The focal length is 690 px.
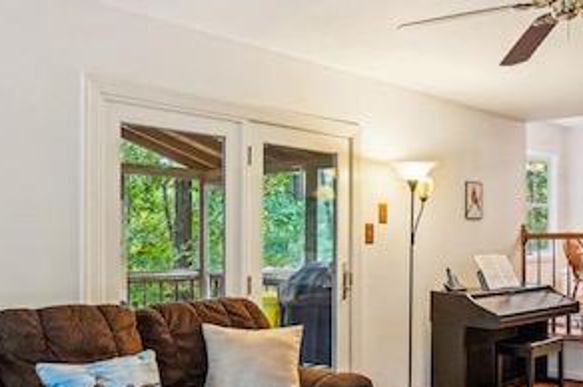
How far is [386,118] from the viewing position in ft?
16.5

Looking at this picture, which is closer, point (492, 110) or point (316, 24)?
point (316, 24)

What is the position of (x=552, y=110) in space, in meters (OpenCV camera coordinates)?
(2.26, -0.73, 5.82)

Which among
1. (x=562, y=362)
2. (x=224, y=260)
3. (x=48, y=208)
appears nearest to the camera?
(x=48, y=208)

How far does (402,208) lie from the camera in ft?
16.7

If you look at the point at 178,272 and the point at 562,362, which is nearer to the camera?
the point at 178,272

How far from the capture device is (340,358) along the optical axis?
457cm

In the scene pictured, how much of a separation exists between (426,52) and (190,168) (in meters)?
1.55

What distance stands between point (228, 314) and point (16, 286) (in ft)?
3.11

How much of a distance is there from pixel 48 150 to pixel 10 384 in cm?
112

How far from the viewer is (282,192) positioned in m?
4.41

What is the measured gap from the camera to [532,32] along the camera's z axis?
295cm

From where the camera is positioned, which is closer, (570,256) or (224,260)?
(224,260)

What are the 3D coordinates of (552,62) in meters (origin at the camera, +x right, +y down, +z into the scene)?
(1.64, -0.83, 4.26)

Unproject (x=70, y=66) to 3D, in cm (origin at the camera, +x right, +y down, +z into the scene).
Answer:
(-100, -57, 353)

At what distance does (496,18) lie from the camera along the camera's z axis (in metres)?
3.51

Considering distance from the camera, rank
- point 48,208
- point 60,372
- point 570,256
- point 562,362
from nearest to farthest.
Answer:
point 60,372 < point 48,208 < point 562,362 < point 570,256

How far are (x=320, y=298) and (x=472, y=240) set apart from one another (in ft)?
5.87

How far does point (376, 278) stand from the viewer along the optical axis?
16.0 feet

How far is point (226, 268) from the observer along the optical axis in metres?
4.08

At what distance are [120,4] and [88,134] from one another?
0.65m

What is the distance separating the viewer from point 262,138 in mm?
4283

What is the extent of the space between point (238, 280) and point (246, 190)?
1.74ft
